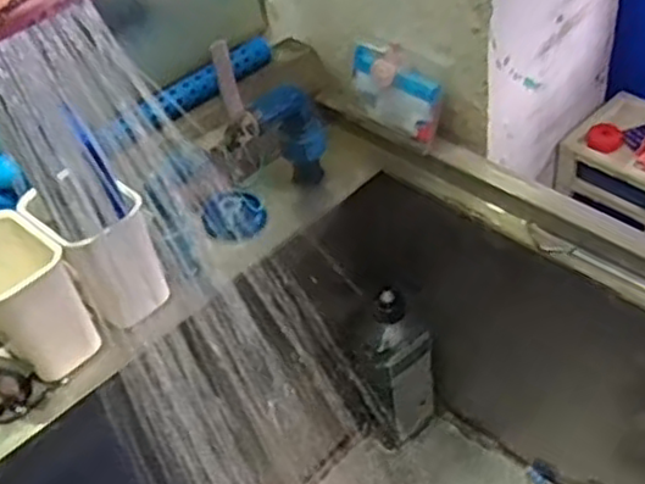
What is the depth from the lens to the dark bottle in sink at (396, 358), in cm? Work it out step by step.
Edge pixels: (391, 289), (403, 445)
Real size across the line of sight ~ 18.6 cm
Size in the image = sqrt((403 - 391)**2 + (445 - 289)**2) = 156 px
Focal length ~ 790 px
Distance from the camera = focal length * real size / size in the image = 790 * 18.6 / 156 = 94.2 cm
